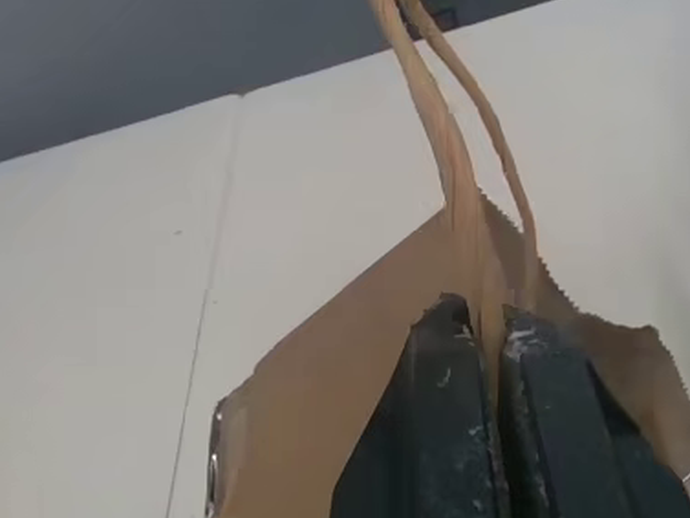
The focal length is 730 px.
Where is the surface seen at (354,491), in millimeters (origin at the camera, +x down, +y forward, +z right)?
(21, 66, 1)

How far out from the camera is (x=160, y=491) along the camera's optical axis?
35.1 centimetres

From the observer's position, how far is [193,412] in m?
0.38

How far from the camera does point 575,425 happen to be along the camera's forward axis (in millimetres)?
65

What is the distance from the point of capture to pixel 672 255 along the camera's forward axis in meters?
0.34

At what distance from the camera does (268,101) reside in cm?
60.2

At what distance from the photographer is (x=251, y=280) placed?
17.23 inches

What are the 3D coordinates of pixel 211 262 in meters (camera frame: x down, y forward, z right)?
(0.002, 0.465, -0.082)

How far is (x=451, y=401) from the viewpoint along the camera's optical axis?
70 mm

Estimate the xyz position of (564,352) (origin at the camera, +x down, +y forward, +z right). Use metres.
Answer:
(0.010, 0.075, 0.023)

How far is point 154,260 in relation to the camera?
486mm

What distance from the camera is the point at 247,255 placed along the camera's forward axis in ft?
1.50
